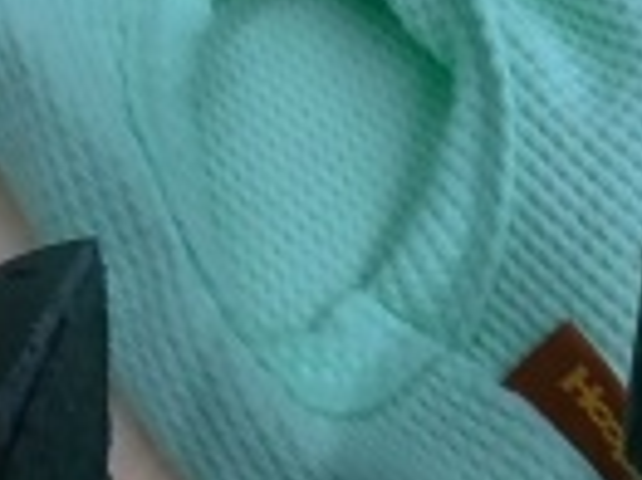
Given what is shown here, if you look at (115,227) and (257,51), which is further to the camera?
(257,51)

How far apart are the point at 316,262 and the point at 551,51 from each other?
44 millimetres

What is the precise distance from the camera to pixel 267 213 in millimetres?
155

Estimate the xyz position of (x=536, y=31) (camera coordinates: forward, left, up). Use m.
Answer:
(0.152, -0.030, 0.029)

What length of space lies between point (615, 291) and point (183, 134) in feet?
0.203

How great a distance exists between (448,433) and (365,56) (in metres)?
0.061

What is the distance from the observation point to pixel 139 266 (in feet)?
0.452

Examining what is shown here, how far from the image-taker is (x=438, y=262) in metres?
0.147

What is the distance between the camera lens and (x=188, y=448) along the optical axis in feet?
0.443

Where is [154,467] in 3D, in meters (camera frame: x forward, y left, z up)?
(0.138, 0.022, -0.030)

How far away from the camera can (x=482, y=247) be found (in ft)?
0.479

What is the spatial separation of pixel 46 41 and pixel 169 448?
5.6 cm

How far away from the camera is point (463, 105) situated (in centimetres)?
15.4

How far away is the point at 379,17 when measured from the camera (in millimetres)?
168

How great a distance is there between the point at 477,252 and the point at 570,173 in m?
0.016

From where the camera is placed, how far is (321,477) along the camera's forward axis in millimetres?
136

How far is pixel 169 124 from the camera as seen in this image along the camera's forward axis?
0.146 metres

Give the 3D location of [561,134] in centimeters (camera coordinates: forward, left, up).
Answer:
(14.7, -3.3, 1.4)
